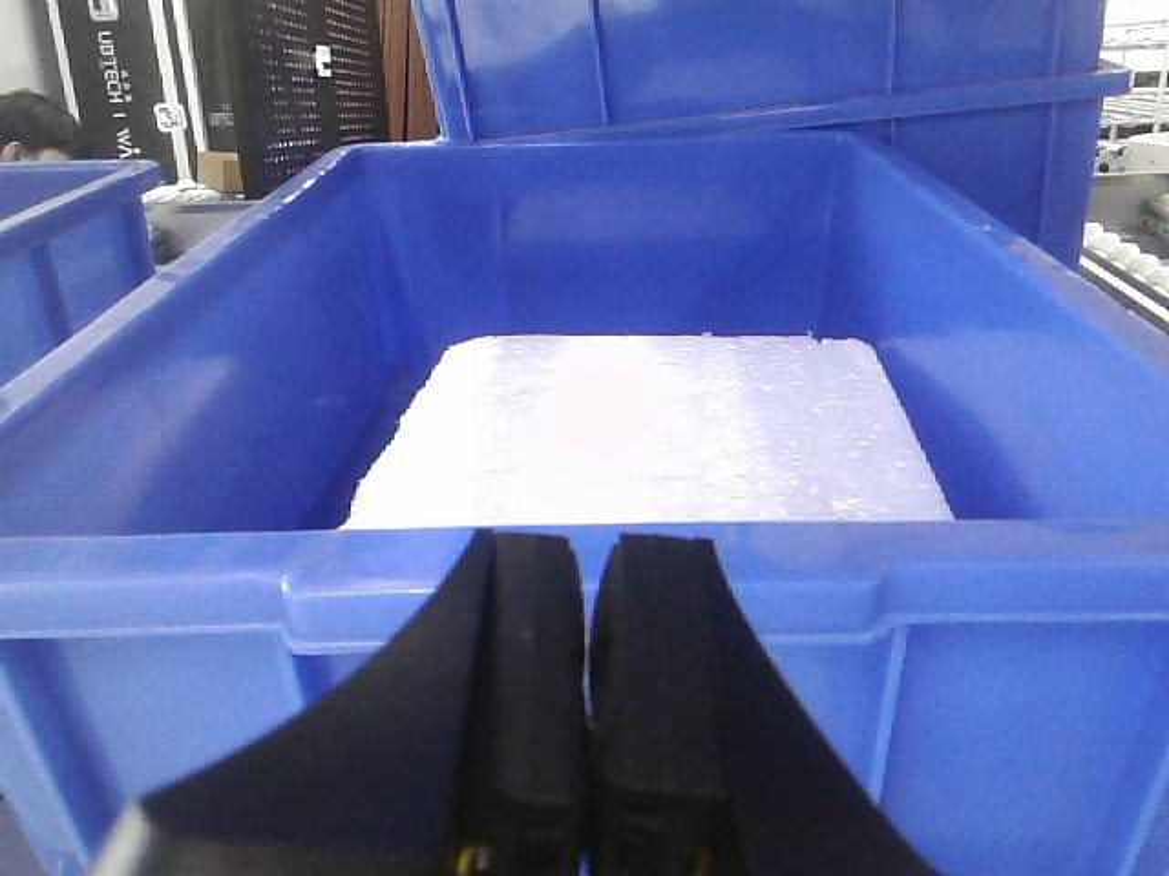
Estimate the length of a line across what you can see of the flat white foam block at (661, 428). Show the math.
Real span: about 23.8 cm
Edges: (395, 432), (911, 425)
Span in pixels = sqrt((911 - 395)^2 + (432 - 425)^2) = 516 px
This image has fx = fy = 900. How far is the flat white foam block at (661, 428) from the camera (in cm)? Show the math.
Depth = focal length * real span / span in pixels = 900 * 23.8 / 516 = 41.5 cm
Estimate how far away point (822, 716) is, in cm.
20.8
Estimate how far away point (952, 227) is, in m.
0.40
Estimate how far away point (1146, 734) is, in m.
0.22
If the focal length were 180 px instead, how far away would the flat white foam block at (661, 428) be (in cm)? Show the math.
Depth = focal length * real span / span in pixels = 180 * 23.8 / 516 = 8.3 cm
